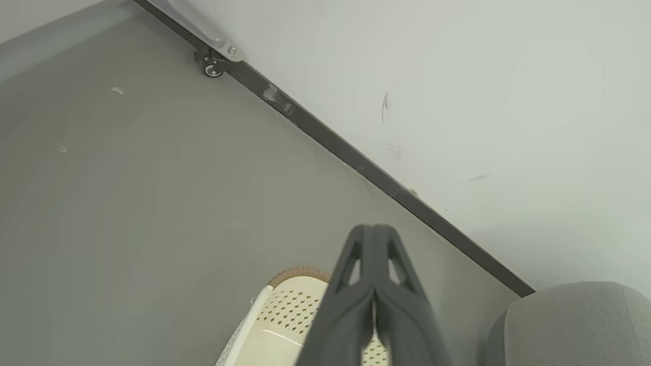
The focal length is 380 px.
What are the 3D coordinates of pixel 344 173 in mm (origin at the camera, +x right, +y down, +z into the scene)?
(47, -22, 904)

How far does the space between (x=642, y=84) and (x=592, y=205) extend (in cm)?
28.6

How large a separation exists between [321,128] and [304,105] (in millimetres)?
63

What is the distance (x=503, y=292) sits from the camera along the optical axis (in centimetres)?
97.6

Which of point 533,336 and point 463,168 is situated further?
point 463,168

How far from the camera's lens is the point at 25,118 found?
0.602 metres

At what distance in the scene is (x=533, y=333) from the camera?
0.641 m

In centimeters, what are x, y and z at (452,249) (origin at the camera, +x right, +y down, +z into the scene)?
(34.1, 17.8, 96.2)

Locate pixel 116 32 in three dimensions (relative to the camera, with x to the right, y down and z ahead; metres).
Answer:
(-0.396, -0.288, 0.789)

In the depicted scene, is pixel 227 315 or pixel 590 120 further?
pixel 590 120

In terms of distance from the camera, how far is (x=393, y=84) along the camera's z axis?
0.784m

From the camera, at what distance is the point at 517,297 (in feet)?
3.272

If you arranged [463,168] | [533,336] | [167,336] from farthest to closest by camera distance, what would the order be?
1. [463,168]
2. [533,336]
3. [167,336]

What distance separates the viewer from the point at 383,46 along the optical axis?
0.747 metres

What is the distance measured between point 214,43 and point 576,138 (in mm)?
762

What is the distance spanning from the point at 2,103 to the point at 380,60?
2.017 ft

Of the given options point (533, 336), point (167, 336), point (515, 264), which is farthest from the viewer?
point (515, 264)

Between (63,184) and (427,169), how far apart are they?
2.235 ft

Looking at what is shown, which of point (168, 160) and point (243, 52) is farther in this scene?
point (243, 52)

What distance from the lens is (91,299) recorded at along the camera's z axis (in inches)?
20.09

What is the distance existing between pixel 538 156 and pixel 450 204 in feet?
0.783

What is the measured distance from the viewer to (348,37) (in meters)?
0.763

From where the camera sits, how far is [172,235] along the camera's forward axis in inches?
24.15
